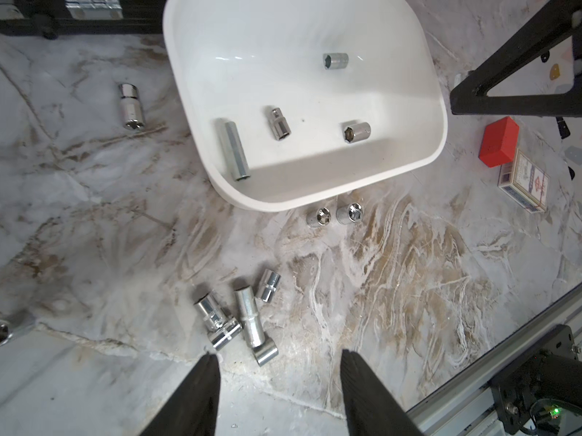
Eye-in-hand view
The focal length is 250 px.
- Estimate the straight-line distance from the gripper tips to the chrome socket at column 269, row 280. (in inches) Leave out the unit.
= 4.9
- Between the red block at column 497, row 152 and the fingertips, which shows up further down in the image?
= the fingertips
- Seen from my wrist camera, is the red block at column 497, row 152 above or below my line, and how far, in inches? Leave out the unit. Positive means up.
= +0.8
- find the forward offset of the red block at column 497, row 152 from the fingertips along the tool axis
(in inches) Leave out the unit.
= 11.2
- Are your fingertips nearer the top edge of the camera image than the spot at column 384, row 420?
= yes
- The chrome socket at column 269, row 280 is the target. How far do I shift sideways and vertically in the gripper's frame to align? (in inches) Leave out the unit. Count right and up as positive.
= (-0.4, -2.0)
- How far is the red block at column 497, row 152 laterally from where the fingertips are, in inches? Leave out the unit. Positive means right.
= +11.8
